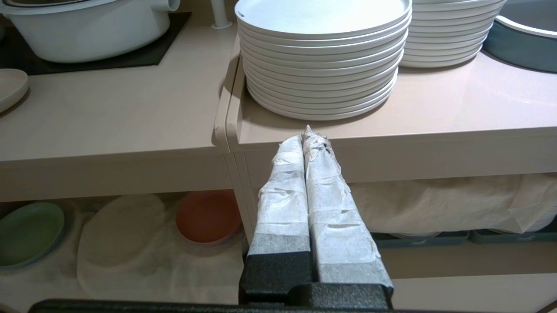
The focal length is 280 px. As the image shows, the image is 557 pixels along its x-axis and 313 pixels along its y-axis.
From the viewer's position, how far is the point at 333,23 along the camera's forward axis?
0.323 metres

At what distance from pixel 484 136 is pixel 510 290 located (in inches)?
24.43

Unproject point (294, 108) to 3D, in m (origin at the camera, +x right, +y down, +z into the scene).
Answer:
(0.017, -0.064, 0.375)

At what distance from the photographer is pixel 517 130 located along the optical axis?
0.362 m

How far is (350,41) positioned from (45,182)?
468 millimetres

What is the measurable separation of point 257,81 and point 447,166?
0.301 metres

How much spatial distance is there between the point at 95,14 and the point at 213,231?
1.788 feet

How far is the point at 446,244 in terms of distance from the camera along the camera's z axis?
0.764m

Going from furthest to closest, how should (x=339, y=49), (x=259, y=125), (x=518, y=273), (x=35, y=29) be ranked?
(x=518, y=273), (x=35, y=29), (x=259, y=125), (x=339, y=49)

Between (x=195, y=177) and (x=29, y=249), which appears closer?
(x=195, y=177)

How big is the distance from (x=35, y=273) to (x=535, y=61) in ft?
3.849

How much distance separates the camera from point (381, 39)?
32.3 cm

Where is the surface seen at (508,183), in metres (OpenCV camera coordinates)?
(0.520, 0.060, 0.637)

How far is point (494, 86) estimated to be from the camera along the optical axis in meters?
0.423

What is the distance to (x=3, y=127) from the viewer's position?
441 millimetres

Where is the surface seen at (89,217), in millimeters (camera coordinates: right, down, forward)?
(-579, 181, 836)

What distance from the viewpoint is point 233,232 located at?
716 millimetres

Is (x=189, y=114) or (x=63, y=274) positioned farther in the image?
(x=63, y=274)

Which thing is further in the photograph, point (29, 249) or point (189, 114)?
point (29, 249)

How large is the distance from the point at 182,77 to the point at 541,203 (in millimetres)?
873

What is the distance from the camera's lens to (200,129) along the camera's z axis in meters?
0.400

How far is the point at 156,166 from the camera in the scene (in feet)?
1.297

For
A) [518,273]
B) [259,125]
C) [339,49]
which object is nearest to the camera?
[339,49]
